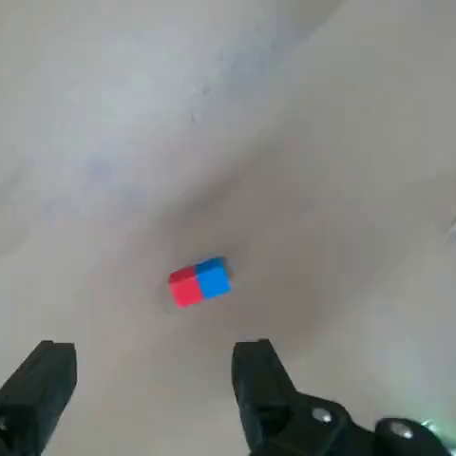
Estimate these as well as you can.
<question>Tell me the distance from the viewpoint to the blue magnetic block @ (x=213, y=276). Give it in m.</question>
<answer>around 0.451 m</answer>
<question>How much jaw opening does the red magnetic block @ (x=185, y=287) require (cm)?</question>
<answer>around 3.4 cm</answer>
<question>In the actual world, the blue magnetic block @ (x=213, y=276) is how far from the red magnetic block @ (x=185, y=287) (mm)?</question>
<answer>around 36 mm</answer>
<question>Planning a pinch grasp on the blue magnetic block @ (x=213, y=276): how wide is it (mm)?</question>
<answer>around 36 mm</answer>
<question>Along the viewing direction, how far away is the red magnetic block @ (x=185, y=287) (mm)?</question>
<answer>around 454 mm</answer>
